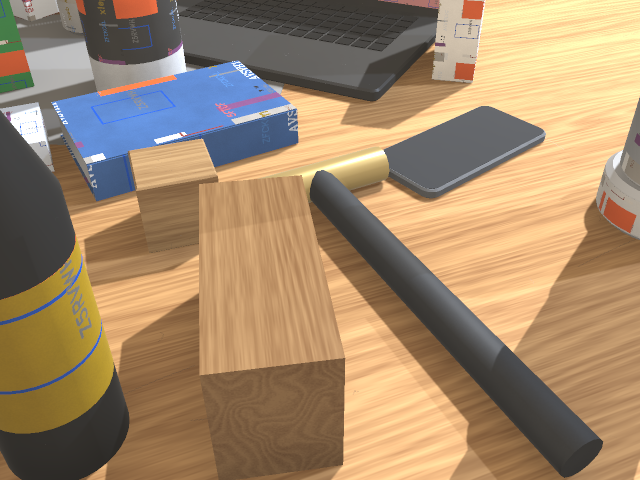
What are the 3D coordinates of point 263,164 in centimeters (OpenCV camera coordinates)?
(-4.6, -6.1, 53.0)

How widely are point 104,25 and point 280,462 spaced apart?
1.406 feet

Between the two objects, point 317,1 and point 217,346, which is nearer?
point 217,346

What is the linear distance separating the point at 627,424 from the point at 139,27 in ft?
1.590

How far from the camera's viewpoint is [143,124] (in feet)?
1.692

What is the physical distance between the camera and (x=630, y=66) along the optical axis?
0.677m

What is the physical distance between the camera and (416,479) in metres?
0.305

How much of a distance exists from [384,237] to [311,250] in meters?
0.099

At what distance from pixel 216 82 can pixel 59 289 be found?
0.362 metres

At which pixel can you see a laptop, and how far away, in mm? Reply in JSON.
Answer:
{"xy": [312, 40], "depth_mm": 708}

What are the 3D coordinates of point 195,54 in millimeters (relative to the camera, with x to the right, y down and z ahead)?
(-129, -193, 680)

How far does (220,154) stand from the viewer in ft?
1.708

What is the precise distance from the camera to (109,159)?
475 millimetres

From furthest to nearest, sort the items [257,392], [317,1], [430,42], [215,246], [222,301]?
1. [317,1]
2. [430,42]
3. [215,246]
4. [222,301]
5. [257,392]

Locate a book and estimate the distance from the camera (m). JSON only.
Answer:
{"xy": [174, 116], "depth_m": 0.526}

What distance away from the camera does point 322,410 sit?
28.4 cm

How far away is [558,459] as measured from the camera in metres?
0.294

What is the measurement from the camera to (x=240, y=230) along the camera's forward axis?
33.4 centimetres

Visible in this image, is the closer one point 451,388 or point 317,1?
point 451,388
